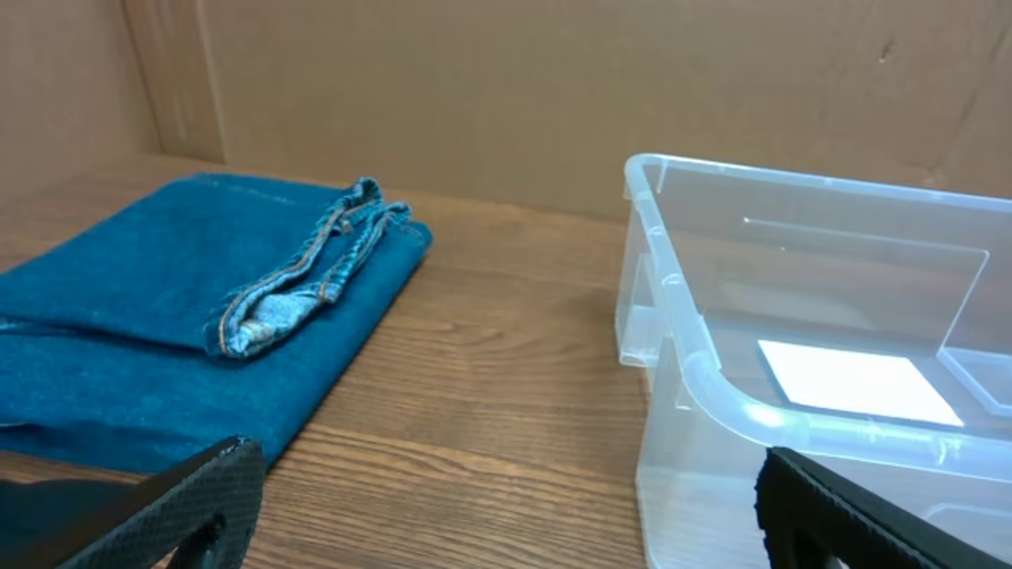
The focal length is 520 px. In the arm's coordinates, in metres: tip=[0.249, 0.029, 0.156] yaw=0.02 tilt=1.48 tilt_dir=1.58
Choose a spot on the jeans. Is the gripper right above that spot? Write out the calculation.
Jeans: at (192, 318)
Going straight down, the gripper lands: below the image
Offset right in the image ~ -0.171 m
Offset up in the image ~ 0.177 m
Image right, in the arm's axes = (cos(yaw), sin(yaw)) = (cos(0.02), sin(0.02)) = (1.000, 0.020)
Image up, in the arm's axes = (-sin(yaw), cos(yaw)) = (-0.020, 1.000)
Move = offset right * image right + offset up * image up = -0.171 * (1.000, 0.020) + 0.177 * (-0.020, 1.000) = (-0.175, 0.174) m
Goal = tip + move = (0.249, 0.029) + (-0.175, 0.174) = (0.074, 0.203) m
Length of the move = sqrt((-0.175)**2 + 0.174**2) = 0.247 m
Lined up (within 0.02 m)? 0.247 >= 0.02, so no
